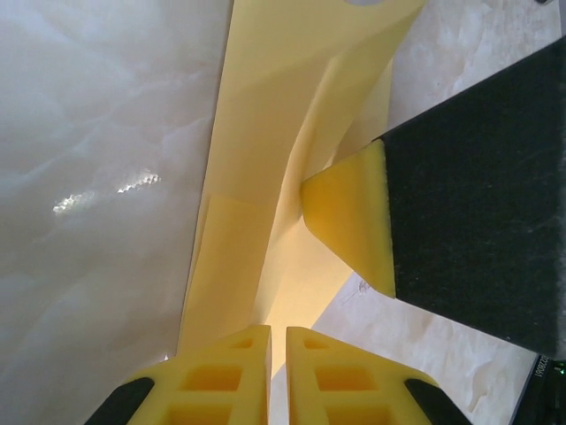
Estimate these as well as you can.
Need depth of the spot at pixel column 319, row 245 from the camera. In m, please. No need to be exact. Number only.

0.14

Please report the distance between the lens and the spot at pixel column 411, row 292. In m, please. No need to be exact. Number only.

0.07

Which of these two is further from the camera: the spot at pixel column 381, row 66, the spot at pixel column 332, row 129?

spot at pixel column 381, row 66

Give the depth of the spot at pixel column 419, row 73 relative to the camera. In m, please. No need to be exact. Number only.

0.19

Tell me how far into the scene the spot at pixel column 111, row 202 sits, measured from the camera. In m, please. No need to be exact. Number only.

0.09

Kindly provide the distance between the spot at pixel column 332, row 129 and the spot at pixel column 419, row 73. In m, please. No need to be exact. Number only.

0.08

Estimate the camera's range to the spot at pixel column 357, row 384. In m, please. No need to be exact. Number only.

0.07

